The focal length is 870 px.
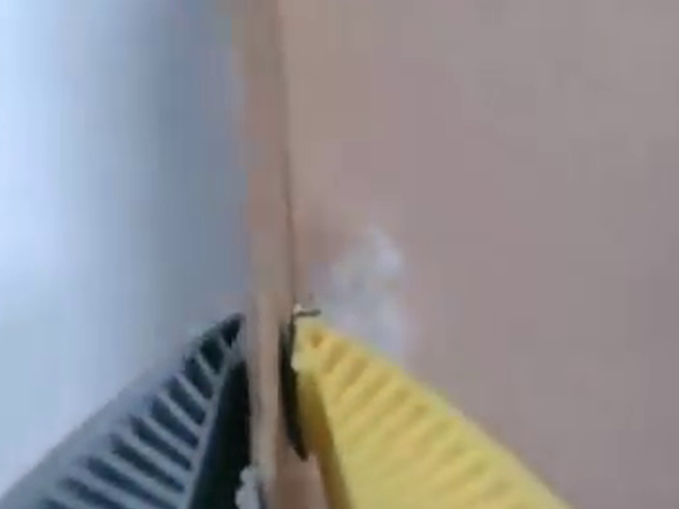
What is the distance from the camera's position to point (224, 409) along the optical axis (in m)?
0.111

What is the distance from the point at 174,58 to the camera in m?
0.184

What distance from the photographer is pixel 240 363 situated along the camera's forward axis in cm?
11.9

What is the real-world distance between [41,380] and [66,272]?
0.023 meters

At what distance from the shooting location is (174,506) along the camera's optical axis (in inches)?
3.67

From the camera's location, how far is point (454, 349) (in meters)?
0.163

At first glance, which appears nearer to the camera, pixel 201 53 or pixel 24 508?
pixel 24 508

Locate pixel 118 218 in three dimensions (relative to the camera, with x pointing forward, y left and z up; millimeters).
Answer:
(183, 46, 8)

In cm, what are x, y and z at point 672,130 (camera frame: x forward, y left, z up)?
(16.0, -6.2, 2.3)

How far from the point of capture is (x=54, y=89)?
186mm

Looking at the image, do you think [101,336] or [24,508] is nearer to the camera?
[24,508]

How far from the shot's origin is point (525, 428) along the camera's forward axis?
16.3 cm

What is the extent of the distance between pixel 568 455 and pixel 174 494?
0.092 metres

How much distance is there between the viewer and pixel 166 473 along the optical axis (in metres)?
0.097

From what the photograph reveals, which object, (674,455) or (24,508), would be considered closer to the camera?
(24,508)

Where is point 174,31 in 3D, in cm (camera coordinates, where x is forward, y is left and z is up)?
(18.4, 3.5, 4.8)

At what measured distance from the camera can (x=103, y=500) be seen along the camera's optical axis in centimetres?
9.4

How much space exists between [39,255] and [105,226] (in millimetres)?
15

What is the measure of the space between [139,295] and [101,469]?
0.087m

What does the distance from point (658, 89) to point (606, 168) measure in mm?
17

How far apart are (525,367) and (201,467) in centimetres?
8.1
